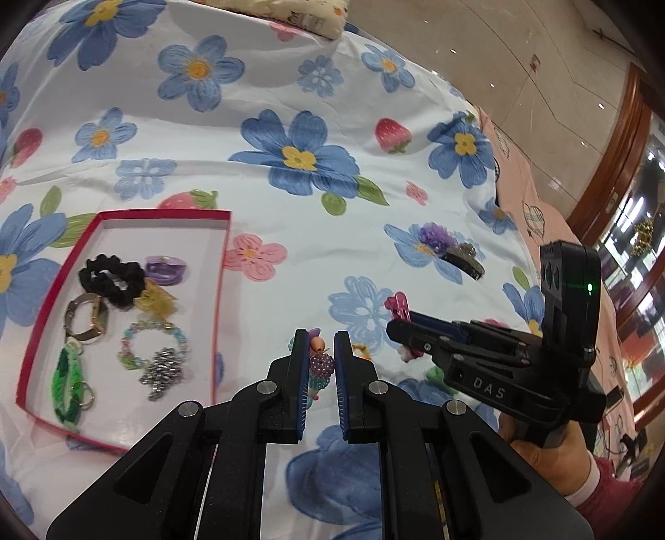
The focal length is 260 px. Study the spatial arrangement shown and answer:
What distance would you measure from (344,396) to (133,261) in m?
0.298

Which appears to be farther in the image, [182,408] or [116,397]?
[116,397]

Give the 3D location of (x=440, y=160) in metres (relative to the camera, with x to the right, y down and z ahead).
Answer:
(0.354, -0.334, 0.647)

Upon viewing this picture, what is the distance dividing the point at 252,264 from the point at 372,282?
15.5cm

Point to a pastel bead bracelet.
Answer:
(154, 341)

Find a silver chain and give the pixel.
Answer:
(164,372)

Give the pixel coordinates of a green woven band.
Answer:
(69, 380)

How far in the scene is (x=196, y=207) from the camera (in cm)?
33.5

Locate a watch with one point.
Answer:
(87, 318)

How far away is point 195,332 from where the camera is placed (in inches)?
8.59

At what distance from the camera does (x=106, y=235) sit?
261mm

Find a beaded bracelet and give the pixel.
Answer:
(321, 368)

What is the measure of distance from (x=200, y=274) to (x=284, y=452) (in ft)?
0.668

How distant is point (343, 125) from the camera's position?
1.812 ft

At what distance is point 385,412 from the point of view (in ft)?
0.223

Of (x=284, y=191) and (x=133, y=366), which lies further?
(x=284, y=191)

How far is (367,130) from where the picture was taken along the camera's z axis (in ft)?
1.899

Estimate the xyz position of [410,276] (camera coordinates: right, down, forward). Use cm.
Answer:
(13.3, 0.5, 36.6)

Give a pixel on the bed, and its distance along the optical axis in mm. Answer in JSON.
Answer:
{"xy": [374, 125], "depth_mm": 578}

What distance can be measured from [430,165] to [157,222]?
2.273 ft

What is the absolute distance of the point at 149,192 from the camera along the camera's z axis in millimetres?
335

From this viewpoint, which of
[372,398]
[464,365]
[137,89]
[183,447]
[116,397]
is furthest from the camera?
[137,89]

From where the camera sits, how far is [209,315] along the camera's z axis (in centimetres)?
23.6
